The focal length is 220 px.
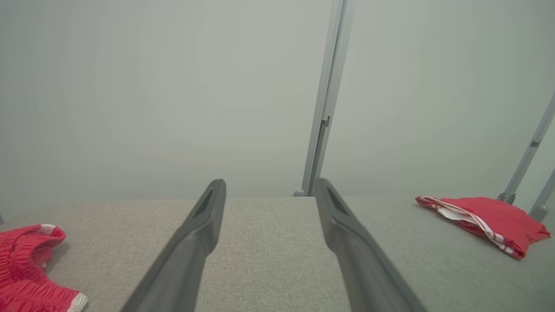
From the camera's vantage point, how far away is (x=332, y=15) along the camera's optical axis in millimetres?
625

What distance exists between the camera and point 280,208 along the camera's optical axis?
1.354 ft

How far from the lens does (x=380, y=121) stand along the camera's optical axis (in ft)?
2.528

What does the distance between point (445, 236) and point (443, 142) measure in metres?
0.622

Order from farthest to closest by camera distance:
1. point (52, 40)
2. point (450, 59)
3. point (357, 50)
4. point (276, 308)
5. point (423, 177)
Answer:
point (423, 177), point (450, 59), point (357, 50), point (52, 40), point (276, 308)

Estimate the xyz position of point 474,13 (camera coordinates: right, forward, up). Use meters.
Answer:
(0.624, 0.703, 0.455)

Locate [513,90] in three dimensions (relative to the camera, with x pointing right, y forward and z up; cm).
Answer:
(90.7, 83.9, 25.4)

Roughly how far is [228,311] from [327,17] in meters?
0.697

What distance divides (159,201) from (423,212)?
52.7 centimetres

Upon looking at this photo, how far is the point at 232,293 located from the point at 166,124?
521 millimetres

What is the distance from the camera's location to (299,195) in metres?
0.785

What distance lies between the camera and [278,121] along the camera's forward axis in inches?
27.06

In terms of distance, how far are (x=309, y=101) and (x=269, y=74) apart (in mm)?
146

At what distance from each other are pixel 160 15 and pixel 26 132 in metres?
0.457

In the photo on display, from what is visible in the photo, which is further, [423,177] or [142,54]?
[423,177]

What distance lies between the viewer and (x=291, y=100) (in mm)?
675

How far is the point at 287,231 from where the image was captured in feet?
1.112

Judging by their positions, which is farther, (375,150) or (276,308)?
(375,150)

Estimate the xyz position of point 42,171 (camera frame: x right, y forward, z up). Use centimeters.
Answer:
(-64.2, 57.7, -4.2)

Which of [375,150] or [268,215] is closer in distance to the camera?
[268,215]

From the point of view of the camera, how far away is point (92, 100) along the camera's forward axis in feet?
1.822

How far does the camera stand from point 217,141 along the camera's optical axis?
2.174ft

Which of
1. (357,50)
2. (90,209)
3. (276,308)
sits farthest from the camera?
(357,50)
